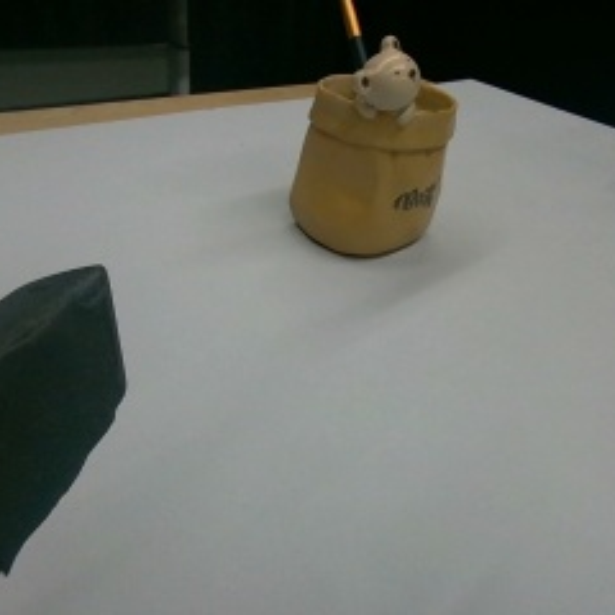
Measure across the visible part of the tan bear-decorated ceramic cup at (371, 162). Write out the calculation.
True size ≈ 7.4 cm
Opposite edges: (351, 255), (382, 113)
Size in pixels = √((382 - 351)² + (255 - 113)²) = 145 px
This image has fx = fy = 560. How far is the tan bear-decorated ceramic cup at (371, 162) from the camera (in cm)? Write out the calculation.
Depth = focal length · true size / size in pixels = 560 · 7.4 / 145 = 28.6 cm
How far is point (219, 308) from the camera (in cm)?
24.5
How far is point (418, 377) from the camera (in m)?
0.228
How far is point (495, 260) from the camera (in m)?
0.327
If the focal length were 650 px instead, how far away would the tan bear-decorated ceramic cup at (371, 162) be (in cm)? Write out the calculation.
Depth = focal length · true size / size in pixels = 650 · 7.4 / 145 = 33.2 cm
